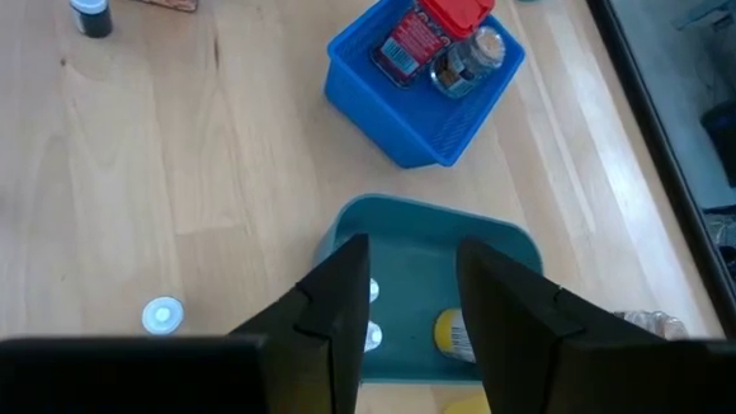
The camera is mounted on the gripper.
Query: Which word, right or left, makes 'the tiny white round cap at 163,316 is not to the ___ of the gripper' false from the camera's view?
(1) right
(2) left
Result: 2
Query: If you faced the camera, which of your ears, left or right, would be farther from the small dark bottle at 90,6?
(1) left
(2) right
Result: 1
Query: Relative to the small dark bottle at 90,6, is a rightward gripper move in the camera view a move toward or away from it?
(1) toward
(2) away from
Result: 2
